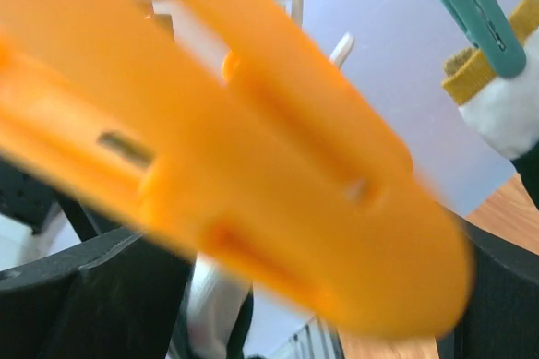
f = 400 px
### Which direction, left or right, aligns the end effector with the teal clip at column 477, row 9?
Right.

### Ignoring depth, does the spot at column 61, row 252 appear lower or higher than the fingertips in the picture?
Lower.

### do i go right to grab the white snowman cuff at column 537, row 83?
Yes.

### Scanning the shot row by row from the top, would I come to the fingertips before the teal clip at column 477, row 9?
No.

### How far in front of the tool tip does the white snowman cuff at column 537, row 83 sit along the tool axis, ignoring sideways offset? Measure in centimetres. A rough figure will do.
7 centimetres.

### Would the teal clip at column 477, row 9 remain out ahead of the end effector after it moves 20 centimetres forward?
No.

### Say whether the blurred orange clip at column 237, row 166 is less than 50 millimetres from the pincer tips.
No.

